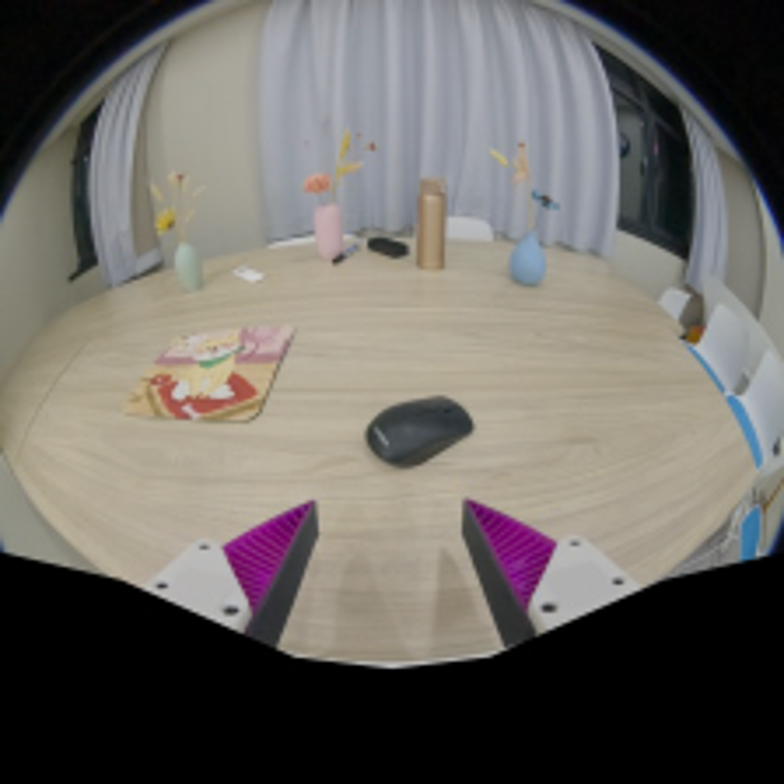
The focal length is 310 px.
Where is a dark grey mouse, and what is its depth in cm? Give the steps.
Pixel: (407, 435)
Edges: (405, 403), (432, 457)
Span in the image = √((432 - 405)² + (457 - 403)²) = 60 px
Physical span ≈ 5.7 cm
Distance = focal length · physical span / span in the image = 310 · 5.7 / 60 = 29.4 cm
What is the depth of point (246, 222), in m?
1.151
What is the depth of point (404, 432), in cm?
27.8
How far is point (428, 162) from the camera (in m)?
0.986
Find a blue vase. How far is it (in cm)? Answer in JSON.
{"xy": [526, 264], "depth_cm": 56.9}
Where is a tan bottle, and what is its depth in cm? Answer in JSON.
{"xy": [432, 229], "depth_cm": 59.7}
